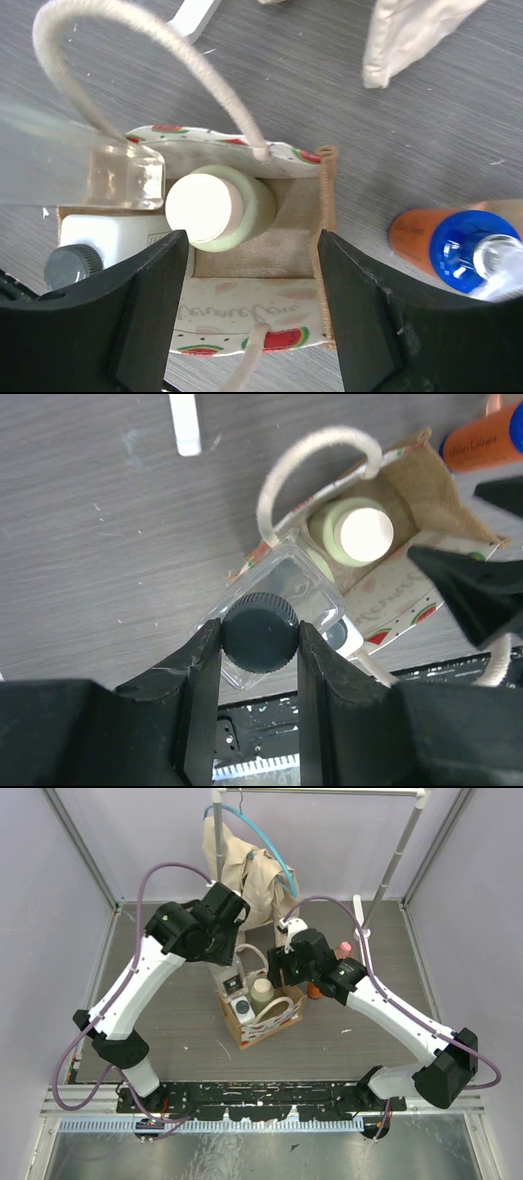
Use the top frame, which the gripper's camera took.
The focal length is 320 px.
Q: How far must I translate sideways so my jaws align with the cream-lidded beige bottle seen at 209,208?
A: Left: 3 cm
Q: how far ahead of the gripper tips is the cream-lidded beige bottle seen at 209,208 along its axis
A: Around 5 cm
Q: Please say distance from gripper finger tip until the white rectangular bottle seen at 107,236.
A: Around 13 cm
